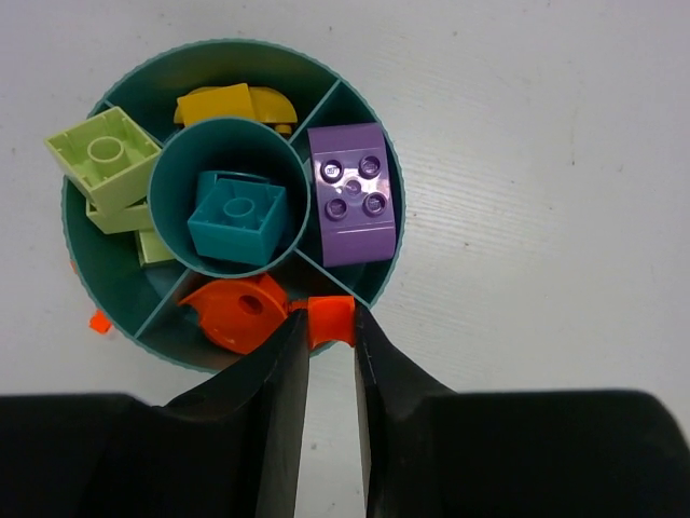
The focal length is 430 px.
What is the distance between point column 478, row 221 and point column 479, row 30, measured point to point?
[a] 283 mm [b] 134 mm [c] 64 mm [d] 596 mm

[b] 134 mm

Depth to point column 30, row 39, please.
[a] 265 mm [b] 180 mm [c] 392 mm

[a] 265 mm

What is the distance between the camera and point column 478, row 221?
[a] 1158 mm [b] 2291 mm [c] 296 mm [d] 585 mm

[c] 296 mm

Estimate the real-world distance between point column 30, row 39 and point column 274, row 369.
[a] 302 mm [b] 183 mm

[a] 302 mm

